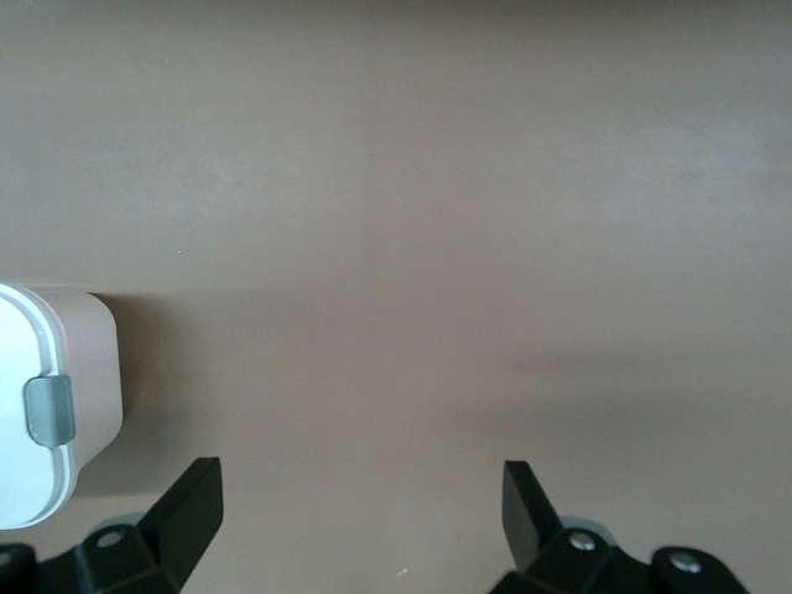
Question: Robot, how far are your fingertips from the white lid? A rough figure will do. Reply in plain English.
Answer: The gap from the gripper tips to the white lid is around 405 millimetres.

